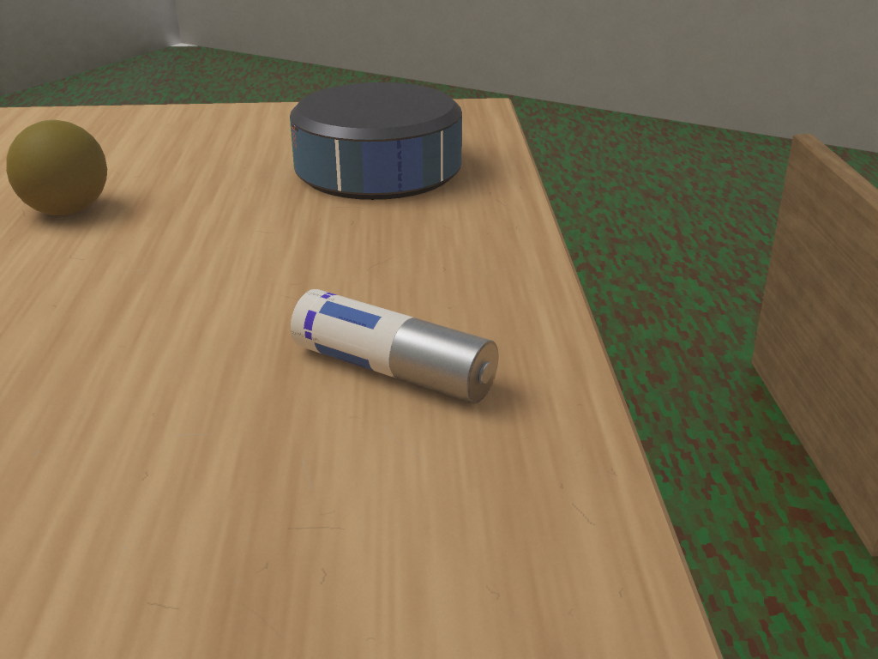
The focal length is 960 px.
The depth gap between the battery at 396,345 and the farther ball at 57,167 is 10.9 centimetres.
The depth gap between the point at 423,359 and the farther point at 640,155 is 296.2 centimetres.
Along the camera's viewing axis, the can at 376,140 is 44.0 centimetres out.
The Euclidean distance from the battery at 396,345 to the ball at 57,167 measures 20.2 centimetres.
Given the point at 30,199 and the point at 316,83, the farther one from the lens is the point at 316,83.
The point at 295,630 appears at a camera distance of 22.7 centimetres.
